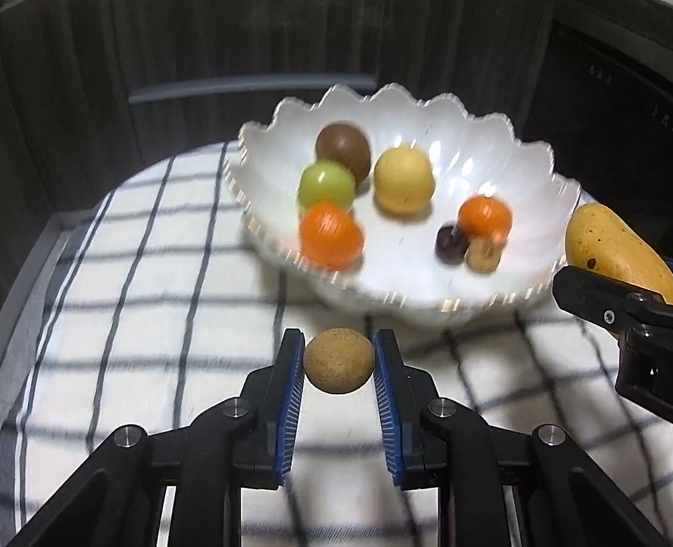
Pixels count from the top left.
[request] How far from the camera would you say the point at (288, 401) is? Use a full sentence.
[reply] In this image, the depth of the point at (288, 401) is roughly 3.2 inches.
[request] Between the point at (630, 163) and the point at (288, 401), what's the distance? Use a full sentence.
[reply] The straight-line distance between the point at (630, 163) and the point at (288, 401) is 27.6 inches.
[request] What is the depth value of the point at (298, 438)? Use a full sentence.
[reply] The distance from the camera to the point at (298, 438) comes out to 7.5 inches.
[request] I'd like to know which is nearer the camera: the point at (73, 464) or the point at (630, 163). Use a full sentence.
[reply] Between the point at (73, 464) and the point at (630, 163), the one more in the foreground is the point at (73, 464).
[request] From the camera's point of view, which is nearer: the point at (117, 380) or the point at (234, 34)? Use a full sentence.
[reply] Of the point at (117, 380) and the point at (234, 34), the one in front from the camera's view is the point at (117, 380).
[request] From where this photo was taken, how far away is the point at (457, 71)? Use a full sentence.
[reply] From the viewpoint of this photo, the point at (457, 71) is 28.4 inches away.
